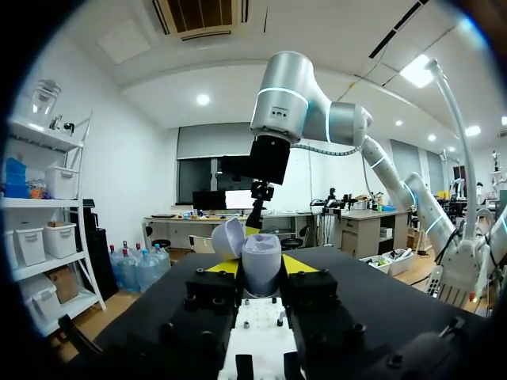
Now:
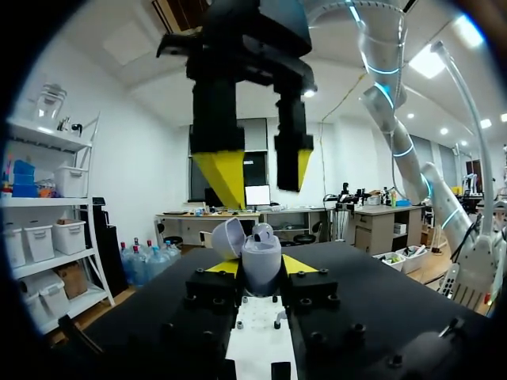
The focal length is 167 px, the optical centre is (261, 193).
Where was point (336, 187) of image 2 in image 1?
[323, 192]
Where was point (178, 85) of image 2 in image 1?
[172, 87]
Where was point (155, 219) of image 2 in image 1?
[143, 222]
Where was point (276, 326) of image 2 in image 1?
[280, 324]
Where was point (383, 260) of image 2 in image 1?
[370, 263]
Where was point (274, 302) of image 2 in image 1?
[274, 302]
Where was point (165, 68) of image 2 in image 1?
[160, 69]
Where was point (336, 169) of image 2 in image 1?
[323, 175]
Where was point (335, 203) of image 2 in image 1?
[322, 207]
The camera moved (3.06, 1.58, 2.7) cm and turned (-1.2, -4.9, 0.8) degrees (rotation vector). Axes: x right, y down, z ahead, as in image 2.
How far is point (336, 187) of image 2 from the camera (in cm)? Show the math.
Same point in image 1: (323, 192)
Lens distortion: too large to triangulate
Depth by eye ≈ 294.0 cm
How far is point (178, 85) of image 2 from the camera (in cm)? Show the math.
Same point in image 1: (172, 87)
Lens distortion: too large to triangulate
Depth by eye ≈ 166.7 cm
